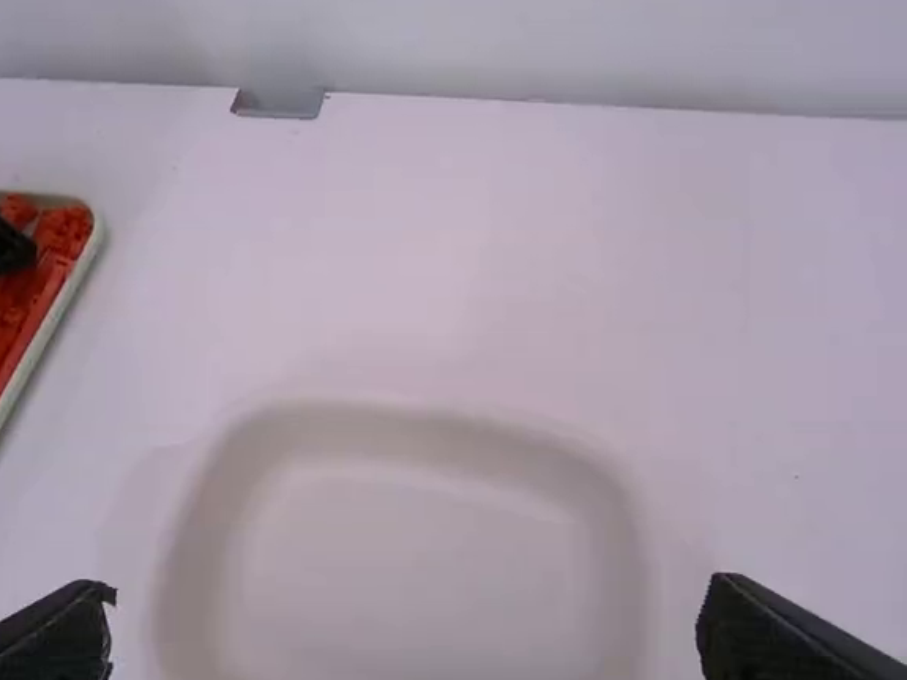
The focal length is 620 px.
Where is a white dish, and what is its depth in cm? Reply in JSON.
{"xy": [403, 554], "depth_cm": 27.1}
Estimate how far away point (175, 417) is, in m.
0.315
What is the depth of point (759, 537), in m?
0.268
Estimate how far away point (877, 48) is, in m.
0.381
